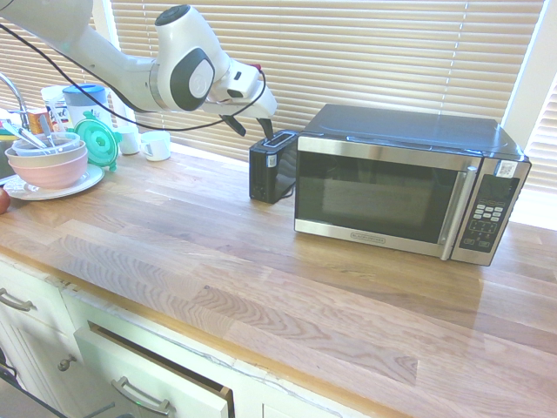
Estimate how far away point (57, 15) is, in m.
0.40
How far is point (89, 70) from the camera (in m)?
0.56
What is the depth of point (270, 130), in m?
0.81
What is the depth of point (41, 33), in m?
0.42
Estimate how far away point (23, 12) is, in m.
0.38
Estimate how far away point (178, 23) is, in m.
0.56
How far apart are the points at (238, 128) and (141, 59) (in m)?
0.29
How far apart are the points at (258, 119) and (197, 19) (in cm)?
24.5
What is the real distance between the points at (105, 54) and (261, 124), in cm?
33.7
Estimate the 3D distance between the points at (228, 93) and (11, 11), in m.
0.36
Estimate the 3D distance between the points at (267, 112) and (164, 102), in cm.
21.4
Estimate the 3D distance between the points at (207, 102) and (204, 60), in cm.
18.9
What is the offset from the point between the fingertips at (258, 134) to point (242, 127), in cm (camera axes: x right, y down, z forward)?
-4.0, -1.9, 0.4
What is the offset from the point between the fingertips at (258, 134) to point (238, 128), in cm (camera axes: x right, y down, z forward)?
-4.9, -1.3, -1.0
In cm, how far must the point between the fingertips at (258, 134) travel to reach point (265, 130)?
6.1
